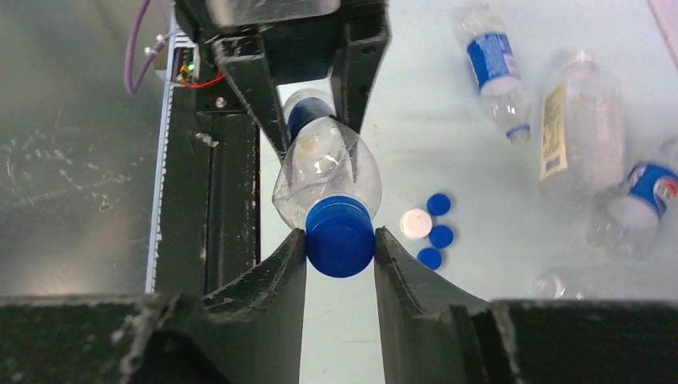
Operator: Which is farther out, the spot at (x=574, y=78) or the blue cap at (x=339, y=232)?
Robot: It would be the spot at (x=574, y=78).
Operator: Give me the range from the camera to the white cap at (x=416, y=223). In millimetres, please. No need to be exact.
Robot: Roughly 449 millimetres from the viewpoint.
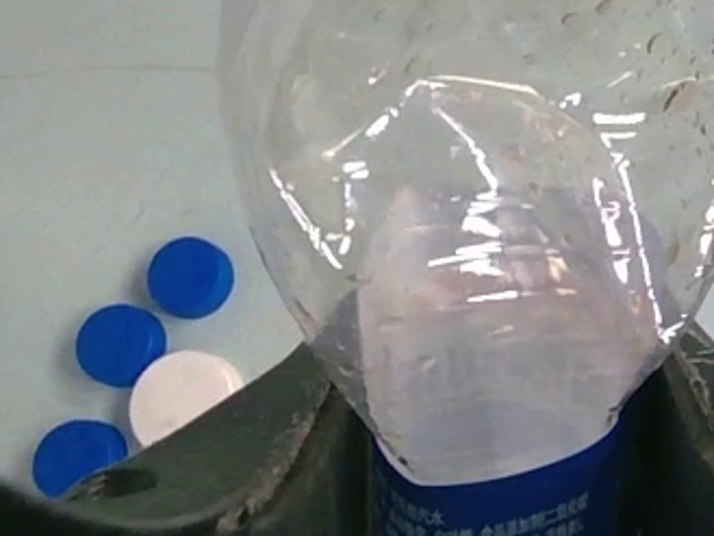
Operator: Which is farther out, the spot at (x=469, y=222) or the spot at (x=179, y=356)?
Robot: It would be the spot at (x=179, y=356).
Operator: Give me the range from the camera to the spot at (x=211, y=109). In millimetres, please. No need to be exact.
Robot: Roughly 397 millimetres from the viewpoint.
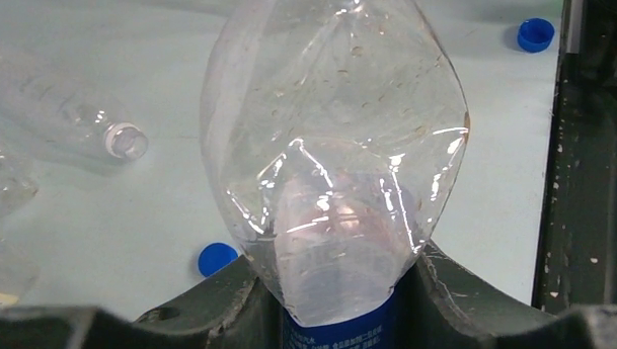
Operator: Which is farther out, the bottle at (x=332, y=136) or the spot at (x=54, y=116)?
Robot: It would be the spot at (x=54, y=116).
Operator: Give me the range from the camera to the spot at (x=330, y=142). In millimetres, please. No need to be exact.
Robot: Roughly 89 millimetres from the viewpoint.
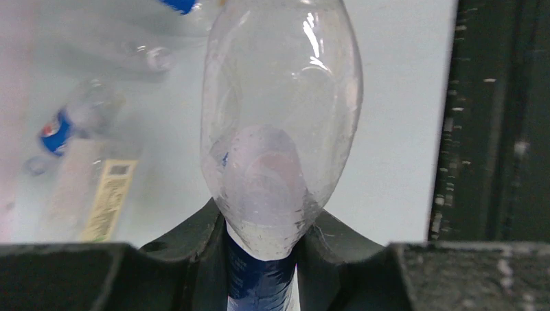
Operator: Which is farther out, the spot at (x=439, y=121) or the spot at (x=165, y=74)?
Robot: It would be the spot at (x=165, y=74).
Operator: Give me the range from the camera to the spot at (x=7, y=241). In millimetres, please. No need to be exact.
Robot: Roughly 562 millimetres from the viewpoint.
